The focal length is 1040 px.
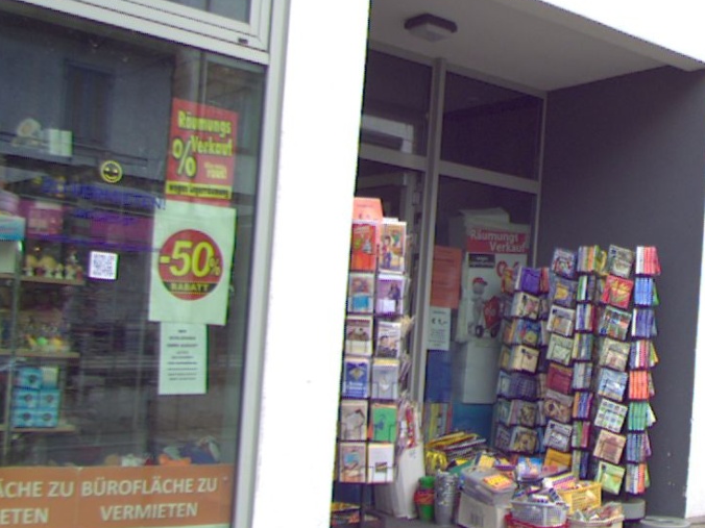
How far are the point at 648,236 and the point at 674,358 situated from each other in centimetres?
85

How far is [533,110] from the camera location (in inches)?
316

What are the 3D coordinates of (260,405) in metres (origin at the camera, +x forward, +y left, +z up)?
(4.73, 0.40, -0.62)

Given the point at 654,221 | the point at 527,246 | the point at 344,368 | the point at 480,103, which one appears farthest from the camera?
the point at 480,103

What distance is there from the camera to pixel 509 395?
24.1 feet

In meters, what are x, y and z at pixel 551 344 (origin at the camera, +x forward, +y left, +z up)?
(7.00, -1.37, -0.53)

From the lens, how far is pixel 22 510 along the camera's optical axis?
777 cm

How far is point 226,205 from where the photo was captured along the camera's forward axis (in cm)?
470

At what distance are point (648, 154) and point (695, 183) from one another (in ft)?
1.54

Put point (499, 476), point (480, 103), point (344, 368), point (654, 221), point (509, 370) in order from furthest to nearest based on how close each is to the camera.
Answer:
point (480, 103), point (509, 370), point (654, 221), point (499, 476), point (344, 368)

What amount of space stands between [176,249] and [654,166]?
3.65 m

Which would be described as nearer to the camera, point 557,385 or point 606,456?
point 606,456

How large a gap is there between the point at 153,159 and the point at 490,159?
14.5 feet

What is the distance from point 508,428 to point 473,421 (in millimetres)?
407

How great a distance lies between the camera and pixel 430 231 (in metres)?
7.24

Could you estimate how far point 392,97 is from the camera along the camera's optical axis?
28.5 ft

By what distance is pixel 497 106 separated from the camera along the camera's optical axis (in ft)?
27.5

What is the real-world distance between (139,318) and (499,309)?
3.85 metres

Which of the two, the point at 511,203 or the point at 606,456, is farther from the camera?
the point at 511,203

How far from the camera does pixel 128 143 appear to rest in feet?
14.5

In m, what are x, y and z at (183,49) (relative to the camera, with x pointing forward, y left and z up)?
(4.65, 0.70, 0.88)

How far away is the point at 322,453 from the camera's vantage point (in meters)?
4.93

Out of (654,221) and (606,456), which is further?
(654,221)
